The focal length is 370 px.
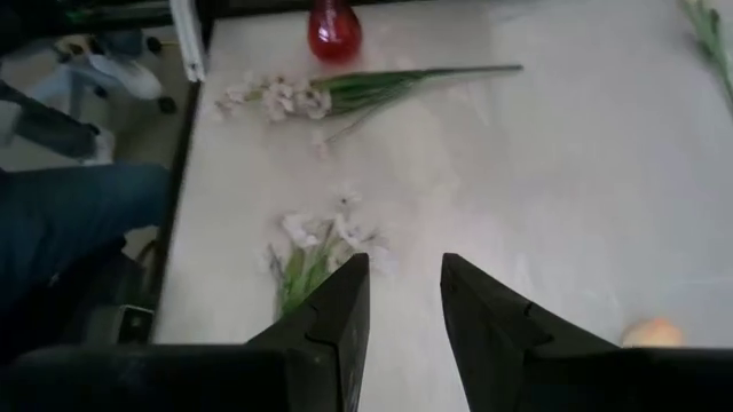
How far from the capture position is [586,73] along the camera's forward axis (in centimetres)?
42.7

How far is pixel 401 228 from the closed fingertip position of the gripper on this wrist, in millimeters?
258

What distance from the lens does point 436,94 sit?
43.0cm

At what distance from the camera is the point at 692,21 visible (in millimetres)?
441

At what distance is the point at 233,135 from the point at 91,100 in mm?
1595

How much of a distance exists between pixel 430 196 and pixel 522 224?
0.09 meters

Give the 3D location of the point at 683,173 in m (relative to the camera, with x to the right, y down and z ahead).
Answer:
(0.314, -0.034, 0.367)

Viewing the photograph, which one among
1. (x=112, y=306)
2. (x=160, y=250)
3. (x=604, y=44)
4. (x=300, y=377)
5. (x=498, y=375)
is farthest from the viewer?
(x=604, y=44)

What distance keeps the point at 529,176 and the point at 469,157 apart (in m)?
0.07

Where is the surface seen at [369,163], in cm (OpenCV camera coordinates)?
(-0.2, -4.8, 39.9)

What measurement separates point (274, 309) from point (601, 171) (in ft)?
1.16

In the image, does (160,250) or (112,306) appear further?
(160,250)

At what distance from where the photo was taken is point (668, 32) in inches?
17.47

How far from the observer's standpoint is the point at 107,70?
54.96 inches

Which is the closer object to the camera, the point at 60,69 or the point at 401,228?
the point at 401,228

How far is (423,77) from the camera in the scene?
1.396 ft

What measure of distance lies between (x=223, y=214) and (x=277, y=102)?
0.14 metres

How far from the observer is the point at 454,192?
37.8 centimetres

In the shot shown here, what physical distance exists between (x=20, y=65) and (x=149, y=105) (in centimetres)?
58.9

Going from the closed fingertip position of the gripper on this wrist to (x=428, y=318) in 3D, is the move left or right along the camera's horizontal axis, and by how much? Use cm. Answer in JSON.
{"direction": "right", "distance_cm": 4.1}

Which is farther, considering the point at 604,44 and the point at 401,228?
the point at 604,44

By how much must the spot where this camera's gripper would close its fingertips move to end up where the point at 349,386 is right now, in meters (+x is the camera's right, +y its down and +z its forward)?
(-0.015, 0.016, -0.038)

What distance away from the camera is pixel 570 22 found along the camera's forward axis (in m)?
0.46

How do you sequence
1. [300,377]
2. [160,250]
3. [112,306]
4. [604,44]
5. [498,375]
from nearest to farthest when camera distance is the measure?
[300,377], [498,375], [112,306], [160,250], [604,44]

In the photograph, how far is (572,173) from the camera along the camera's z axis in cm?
37.7

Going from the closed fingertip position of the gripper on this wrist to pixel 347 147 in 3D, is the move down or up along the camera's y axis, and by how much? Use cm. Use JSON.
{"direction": "up", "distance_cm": 8.5}

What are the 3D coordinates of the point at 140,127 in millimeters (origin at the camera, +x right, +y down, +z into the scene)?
(-942, -324, 1489)
